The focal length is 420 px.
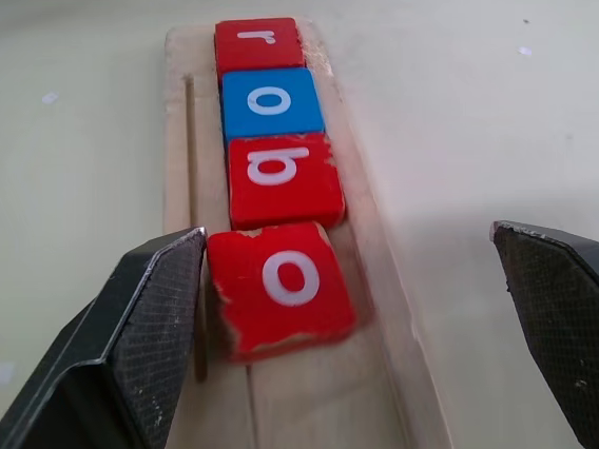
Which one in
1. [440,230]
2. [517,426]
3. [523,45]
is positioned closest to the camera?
[517,426]

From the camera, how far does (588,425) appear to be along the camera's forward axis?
69mm

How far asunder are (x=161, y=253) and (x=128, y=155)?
0.07 m

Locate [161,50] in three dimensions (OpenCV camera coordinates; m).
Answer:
(-0.054, -0.068, 0.162)

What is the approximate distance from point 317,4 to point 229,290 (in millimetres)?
145

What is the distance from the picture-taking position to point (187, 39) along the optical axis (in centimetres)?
15.9

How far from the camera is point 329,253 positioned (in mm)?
100

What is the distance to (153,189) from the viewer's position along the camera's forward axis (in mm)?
124

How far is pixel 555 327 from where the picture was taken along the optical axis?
77mm

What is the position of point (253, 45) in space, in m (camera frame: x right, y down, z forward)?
(-0.016, -0.063, 0.145)

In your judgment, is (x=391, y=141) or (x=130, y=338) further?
(x=391, y=141)

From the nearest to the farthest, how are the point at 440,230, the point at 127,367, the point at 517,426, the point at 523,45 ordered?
the point at 127,367
the point at 517,426
the point at 440,230
the point at 523,45

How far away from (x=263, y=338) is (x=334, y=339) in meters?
0.02

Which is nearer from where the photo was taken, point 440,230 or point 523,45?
point 440,230

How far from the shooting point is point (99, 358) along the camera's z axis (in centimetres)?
5.6

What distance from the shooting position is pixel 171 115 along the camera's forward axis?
13.6cm

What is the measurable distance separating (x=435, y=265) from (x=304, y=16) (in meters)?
0.12

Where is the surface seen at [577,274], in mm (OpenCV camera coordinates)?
(48, 9, 71)

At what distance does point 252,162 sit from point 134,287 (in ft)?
0.18

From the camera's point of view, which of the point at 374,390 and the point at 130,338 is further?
the point at 374,390

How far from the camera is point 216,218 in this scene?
114 millimetres

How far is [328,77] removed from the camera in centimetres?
14.8

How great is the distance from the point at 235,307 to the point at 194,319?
11 millimetres
